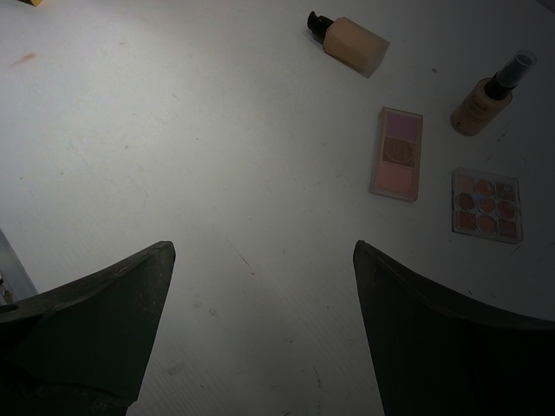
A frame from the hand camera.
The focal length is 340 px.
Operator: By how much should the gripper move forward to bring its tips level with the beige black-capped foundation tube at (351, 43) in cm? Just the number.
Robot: 30.9
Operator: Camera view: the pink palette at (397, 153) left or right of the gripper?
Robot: right
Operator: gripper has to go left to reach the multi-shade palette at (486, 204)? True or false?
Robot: false
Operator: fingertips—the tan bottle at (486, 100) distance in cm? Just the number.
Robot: 30.9
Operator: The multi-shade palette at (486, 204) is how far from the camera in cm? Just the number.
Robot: 34.2
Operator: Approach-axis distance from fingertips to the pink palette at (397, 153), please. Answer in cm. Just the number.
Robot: 19.1
